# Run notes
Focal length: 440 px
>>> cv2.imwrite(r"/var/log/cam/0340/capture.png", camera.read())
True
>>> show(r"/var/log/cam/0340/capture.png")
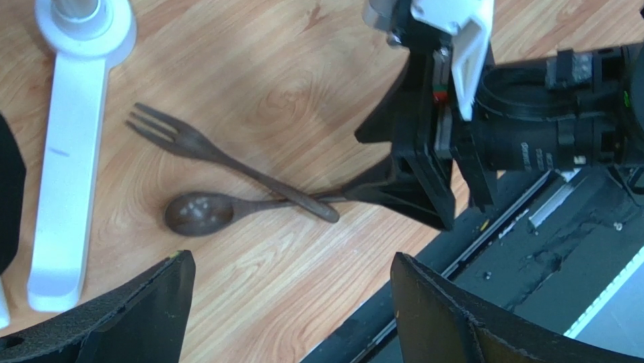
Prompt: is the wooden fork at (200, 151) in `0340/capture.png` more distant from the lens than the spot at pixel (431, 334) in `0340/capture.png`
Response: yes

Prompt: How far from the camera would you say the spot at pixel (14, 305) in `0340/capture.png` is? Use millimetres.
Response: 268

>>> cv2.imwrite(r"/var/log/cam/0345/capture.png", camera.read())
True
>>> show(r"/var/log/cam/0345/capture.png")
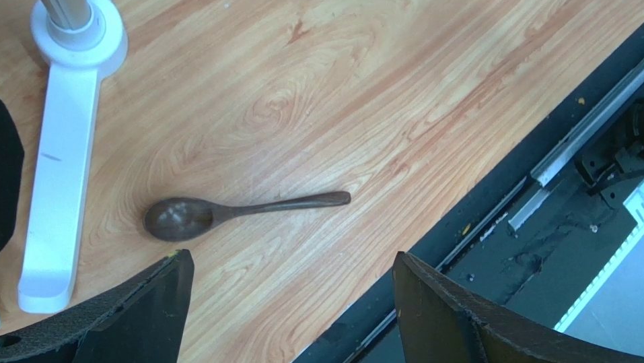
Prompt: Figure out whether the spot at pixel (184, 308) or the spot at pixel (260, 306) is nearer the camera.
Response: spot at pixel (184, 308)

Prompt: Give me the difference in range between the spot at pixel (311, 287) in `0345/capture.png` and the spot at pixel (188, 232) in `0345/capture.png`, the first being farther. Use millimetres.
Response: 46

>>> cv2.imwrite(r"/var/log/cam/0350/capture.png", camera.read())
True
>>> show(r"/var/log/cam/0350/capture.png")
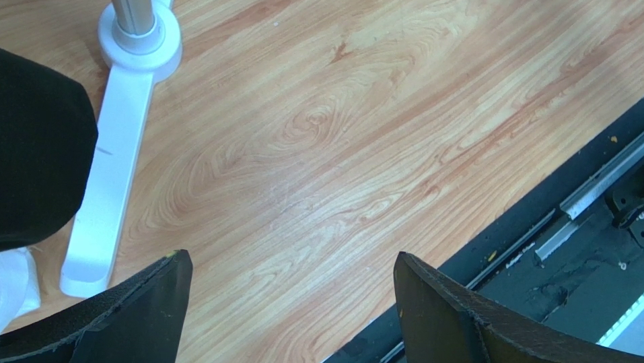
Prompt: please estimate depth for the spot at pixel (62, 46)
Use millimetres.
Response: 314

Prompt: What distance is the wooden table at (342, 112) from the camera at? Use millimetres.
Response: 379

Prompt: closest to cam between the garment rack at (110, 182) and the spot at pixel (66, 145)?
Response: spot at pixel (66, 145)

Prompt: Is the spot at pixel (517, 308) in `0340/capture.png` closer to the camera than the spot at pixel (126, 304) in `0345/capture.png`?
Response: no

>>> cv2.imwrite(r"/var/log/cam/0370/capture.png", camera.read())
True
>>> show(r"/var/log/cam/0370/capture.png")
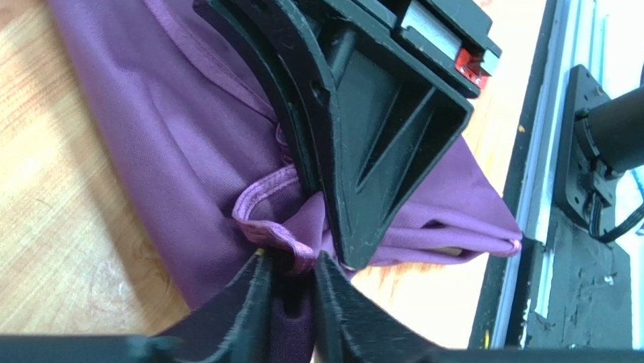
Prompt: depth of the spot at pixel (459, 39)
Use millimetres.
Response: 156

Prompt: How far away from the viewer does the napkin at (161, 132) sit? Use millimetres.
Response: 159

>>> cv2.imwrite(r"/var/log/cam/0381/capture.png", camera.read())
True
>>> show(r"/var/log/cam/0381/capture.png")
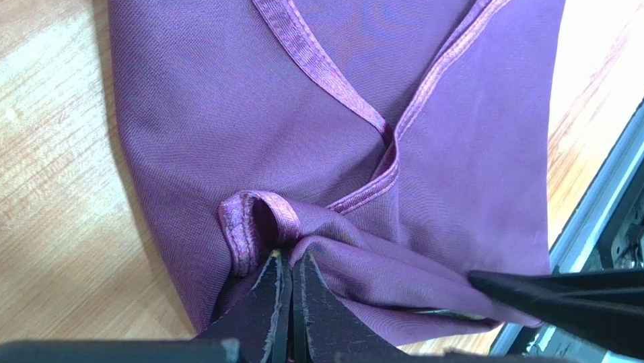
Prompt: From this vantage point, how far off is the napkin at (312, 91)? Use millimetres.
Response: 164

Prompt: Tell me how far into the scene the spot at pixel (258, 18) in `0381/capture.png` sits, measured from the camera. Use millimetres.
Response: 147

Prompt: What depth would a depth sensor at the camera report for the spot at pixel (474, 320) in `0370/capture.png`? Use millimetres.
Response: 252

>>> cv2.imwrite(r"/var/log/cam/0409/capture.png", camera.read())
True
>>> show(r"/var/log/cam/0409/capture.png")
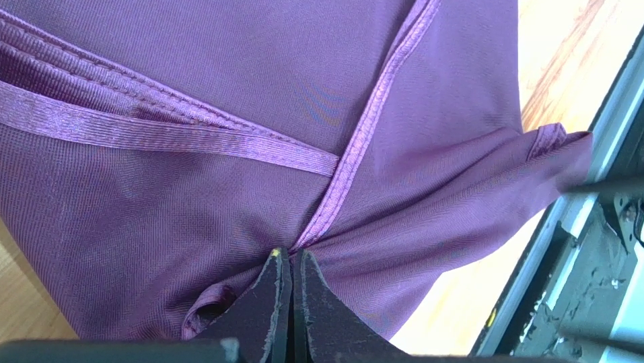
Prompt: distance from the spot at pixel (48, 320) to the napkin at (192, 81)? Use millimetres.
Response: 79

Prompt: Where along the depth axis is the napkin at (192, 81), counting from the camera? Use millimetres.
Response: 134

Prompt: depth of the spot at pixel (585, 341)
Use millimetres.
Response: 329

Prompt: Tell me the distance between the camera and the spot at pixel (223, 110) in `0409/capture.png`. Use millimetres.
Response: 139

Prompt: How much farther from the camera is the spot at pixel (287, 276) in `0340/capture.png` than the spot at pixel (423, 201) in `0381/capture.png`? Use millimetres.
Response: 128

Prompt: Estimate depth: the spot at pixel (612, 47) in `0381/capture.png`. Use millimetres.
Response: 331

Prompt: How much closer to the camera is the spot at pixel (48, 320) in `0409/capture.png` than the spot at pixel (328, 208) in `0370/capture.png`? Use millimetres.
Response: 57

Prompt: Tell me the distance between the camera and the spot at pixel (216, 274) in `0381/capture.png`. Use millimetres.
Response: 134

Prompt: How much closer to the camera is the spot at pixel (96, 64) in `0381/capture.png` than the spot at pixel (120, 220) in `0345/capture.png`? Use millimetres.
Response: 187

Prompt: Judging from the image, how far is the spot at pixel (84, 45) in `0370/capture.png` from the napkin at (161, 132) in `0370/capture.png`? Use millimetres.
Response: 44

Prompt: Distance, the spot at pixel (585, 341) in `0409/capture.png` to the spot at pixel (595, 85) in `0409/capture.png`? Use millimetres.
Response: 188

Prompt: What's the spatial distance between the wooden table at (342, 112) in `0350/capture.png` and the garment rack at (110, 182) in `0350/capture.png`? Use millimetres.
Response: 194

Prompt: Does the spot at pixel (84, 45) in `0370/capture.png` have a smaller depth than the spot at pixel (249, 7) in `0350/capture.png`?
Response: yes

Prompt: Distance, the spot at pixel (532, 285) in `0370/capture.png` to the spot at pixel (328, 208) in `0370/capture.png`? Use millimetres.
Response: 197

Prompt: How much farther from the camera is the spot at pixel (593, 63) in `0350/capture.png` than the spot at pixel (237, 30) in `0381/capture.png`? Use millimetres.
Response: 337

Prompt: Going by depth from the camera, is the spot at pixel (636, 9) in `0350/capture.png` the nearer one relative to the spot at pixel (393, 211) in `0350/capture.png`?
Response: no

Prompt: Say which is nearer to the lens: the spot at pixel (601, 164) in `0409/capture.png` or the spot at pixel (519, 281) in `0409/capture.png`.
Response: spot at pixel (519, 281) in `0409/capture.png`

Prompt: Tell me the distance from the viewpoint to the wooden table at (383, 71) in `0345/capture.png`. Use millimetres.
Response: 391

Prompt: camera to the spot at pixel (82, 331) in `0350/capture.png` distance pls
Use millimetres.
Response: 75

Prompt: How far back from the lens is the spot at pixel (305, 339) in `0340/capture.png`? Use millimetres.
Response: 334

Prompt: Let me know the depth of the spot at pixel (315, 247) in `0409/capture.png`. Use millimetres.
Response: 157

